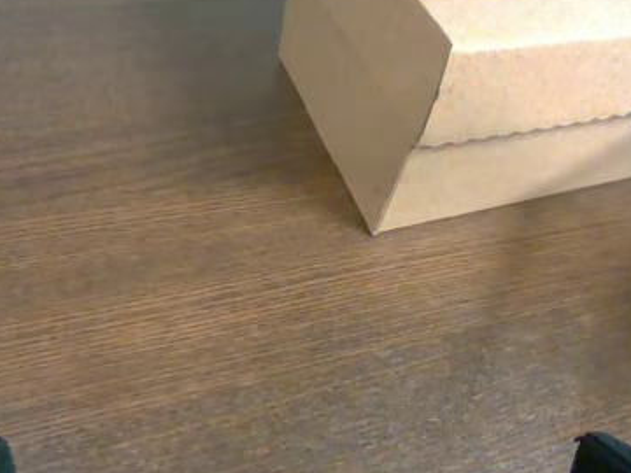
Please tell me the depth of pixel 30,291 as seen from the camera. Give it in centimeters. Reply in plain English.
Looks like 21.5 centimeters.
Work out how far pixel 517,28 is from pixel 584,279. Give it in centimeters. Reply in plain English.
It comes to 13.1 centimeters.
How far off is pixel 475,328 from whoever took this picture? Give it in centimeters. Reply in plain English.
The camera is 24.1 centimeters from pixel 475,328.
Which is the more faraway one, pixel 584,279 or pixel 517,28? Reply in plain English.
Looks like pixel 584,279.
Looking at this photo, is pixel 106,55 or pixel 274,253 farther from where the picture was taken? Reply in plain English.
That's pixel 106,55.
